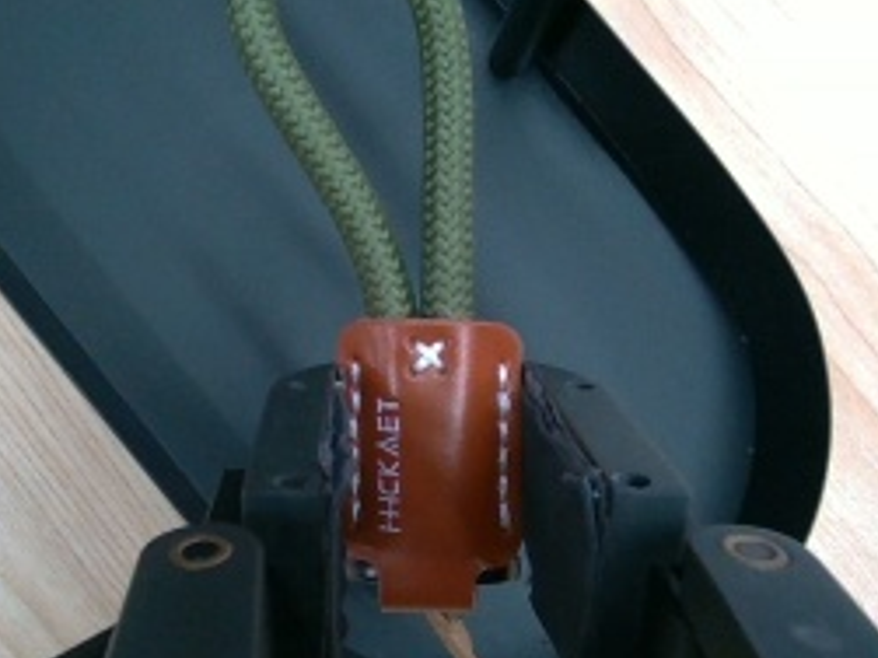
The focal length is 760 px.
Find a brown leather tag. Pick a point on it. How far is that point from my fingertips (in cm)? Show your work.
Where the fingertips would meet: pixel (426, 428), depth ≈ 11.2 cm
Brown leather tag: pixel (432, 372), depth ≈ 9.4 cm
Forward = object depth - fingertip depth = 9.4 - 11.2 = -1.8 cm
Right of the fingertips ≈ -0.1 cm
Down from the fingertips ≈ -0.8 cm
Straight-line distance = √(forward² + right² + down²) = √((-1.8)² + (-0.1)² + (-0.8)²) = 2.0 cm
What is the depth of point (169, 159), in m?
0.207
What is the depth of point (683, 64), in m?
0.218
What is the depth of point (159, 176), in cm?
20.6
